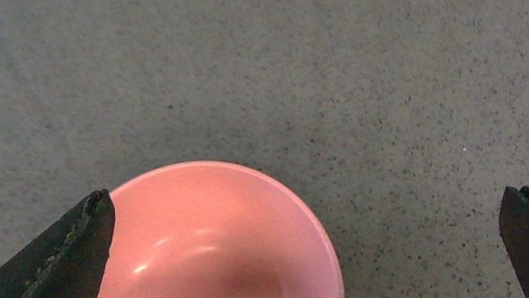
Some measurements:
**Question:** How do I reposition the tool tip sideways and up or down so it's aimed at the bowl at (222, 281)? No need to be exact.
**Answer:** left 26 mm, down 158 mm

